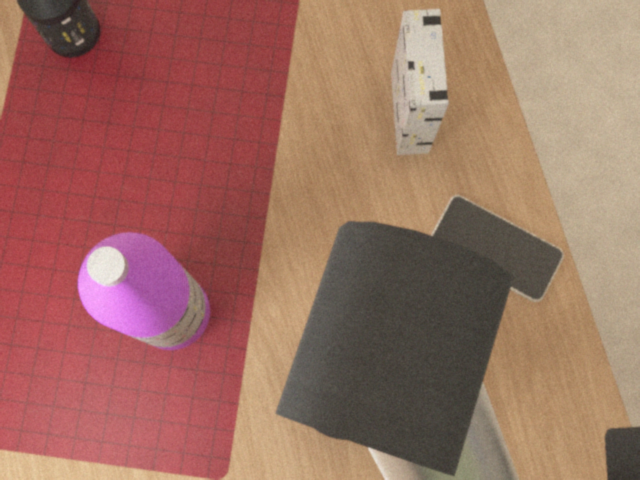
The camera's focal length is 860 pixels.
- Would the spot at (490, 284) be farther from the viewpoint than the phone @ (502, 245)?
- No
- I need the actual distance from the phone @ (502, 245) to the box @ (419, 81), not the on-screen one. (Unit: mm)
- 239 millimeters
- Does the camera see the box @ (419, 81) from a shorter distance than the bottle @ (143, 292)?
- No
